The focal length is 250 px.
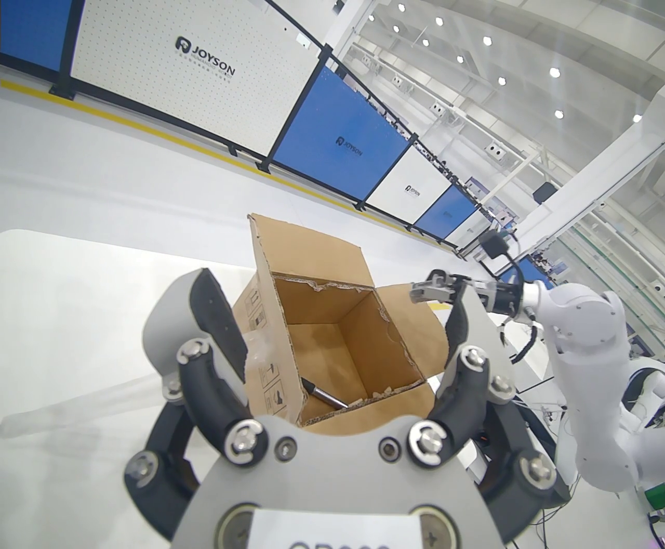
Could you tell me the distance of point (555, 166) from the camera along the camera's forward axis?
5.634m

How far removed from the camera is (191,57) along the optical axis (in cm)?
157.1

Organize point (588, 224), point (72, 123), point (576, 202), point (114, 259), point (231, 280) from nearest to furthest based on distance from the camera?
1. point (114, 259)
2. point (231, 280)
3. point (72, 123)
4. point (576, 202)
5. point (588, 224)

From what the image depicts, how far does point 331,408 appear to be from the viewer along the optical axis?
492 millimetres

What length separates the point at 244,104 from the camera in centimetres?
193.4

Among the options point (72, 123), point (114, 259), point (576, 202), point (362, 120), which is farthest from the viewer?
point (576, 202)

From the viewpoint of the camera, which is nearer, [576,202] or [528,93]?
[576,202]

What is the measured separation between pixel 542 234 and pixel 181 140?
238.35 inches

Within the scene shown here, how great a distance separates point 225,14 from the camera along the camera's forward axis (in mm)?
1463

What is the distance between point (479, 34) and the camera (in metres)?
5.869

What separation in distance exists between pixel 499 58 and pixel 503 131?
180.4 cm

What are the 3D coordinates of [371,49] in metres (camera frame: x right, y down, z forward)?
(0.885, -6.087, 6.414)

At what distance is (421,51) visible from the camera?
657.1 centimetres

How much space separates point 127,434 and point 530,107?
928.4cm

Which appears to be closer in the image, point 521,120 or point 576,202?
point 576,202

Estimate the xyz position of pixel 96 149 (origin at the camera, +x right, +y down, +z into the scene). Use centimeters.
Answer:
(-137.0, -71.1, 130.9)

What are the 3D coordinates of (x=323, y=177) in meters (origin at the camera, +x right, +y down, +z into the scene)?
(-0.155, -1.104, 2.783)

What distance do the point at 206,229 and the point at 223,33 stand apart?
1331 millimetres

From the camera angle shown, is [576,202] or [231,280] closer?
[231,280]

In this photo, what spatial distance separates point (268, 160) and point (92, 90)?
1.317 meters

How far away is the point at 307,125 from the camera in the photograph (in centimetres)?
226.3

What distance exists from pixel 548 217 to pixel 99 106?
6.592 metres

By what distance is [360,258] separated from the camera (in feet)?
2.056
